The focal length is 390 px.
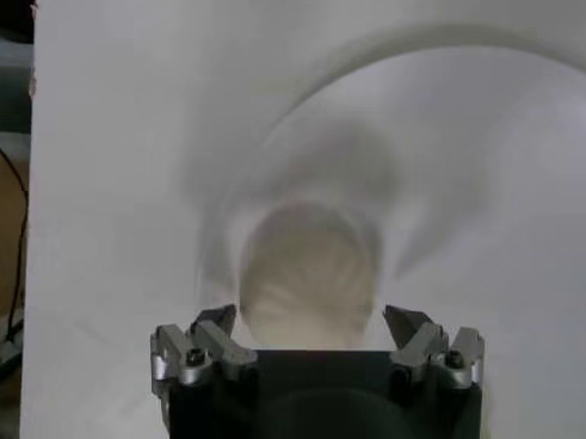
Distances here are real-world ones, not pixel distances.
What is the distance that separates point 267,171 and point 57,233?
0.486 feet

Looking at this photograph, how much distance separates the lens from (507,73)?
227mm

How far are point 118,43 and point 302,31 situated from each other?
116 mm

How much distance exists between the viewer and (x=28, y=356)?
26.4cm

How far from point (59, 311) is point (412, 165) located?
0.251 m

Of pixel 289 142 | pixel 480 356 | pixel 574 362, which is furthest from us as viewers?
pixel 574 362

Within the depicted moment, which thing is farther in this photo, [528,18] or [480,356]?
[528,18]

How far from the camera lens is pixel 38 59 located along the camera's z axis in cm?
24.8

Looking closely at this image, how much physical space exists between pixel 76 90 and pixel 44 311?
0.149 metres

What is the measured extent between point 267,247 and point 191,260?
0.057 metres

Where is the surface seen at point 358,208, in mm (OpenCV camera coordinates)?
(41, -7, 246)

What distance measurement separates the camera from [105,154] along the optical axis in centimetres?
25.2

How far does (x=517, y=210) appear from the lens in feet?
0.804

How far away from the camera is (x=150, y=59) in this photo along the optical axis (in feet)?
0.809

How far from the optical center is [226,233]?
23.2 centimetres

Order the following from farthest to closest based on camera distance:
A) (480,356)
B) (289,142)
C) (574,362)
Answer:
(574,362)
(289,142)
(480,356)

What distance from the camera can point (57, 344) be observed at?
0.263 meters

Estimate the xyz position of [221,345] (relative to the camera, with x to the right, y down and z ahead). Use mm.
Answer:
(-29, 51, 159)

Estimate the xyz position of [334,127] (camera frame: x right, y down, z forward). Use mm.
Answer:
(25, -55, 232)

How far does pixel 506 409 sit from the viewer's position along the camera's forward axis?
10.18 inches

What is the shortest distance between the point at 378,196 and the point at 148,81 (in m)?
0.163

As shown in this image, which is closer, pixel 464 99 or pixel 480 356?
pixel 480 356
